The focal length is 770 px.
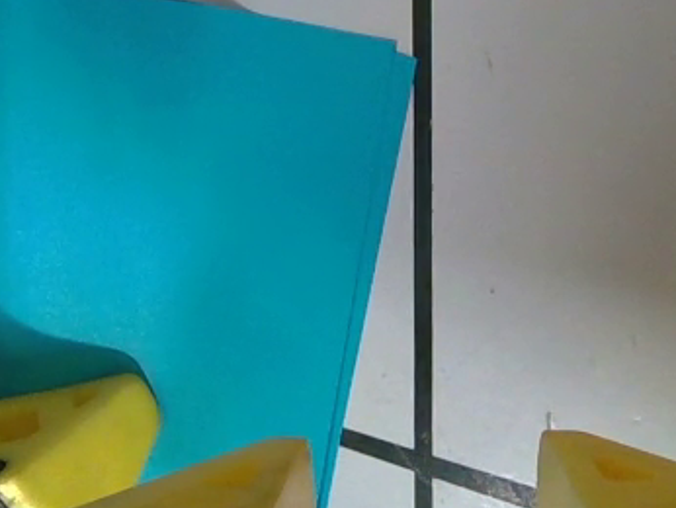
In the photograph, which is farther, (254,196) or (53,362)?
(53,362)

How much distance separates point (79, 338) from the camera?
0.17m

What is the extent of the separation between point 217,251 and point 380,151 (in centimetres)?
3.9

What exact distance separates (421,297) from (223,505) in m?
0.07

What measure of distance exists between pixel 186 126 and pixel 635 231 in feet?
0.28

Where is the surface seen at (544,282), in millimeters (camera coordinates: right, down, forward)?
(32, 4, 119)

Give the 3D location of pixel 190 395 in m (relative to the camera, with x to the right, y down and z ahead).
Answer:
(-0.030, 0.029, 0.167)

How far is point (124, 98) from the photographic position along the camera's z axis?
0.15 meters

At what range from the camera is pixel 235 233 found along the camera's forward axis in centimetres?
15.0

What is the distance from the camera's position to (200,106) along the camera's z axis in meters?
0.15

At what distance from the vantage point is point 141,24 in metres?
0.14

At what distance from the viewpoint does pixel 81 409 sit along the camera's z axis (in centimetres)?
16.7

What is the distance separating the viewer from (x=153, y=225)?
0.507 ft

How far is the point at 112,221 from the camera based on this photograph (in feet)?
0.51

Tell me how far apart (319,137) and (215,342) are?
0.159 feet

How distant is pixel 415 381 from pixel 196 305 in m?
0.05

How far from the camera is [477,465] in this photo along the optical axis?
0.13m

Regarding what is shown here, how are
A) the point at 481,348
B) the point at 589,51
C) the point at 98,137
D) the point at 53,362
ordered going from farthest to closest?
the point at 53,362 → the point at 98,137 → the point at 481,348 → the point at 589,51

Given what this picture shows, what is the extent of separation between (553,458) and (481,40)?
6.8 cm

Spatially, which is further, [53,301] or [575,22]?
[53,301]

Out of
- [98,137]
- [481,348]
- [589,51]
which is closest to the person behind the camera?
[589,51]

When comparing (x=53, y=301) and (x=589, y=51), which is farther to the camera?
(x=53, y=301)

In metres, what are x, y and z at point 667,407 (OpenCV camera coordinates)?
(0.047, 0.022, 0.109)
